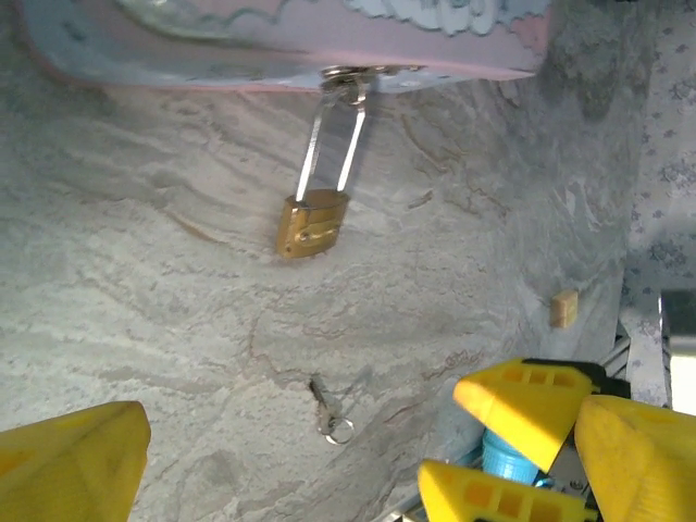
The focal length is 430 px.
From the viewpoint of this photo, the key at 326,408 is 8.7in away.
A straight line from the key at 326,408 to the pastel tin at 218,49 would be 7.2in long.
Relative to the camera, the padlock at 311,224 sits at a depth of 6.9in.
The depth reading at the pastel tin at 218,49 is 3.3in.
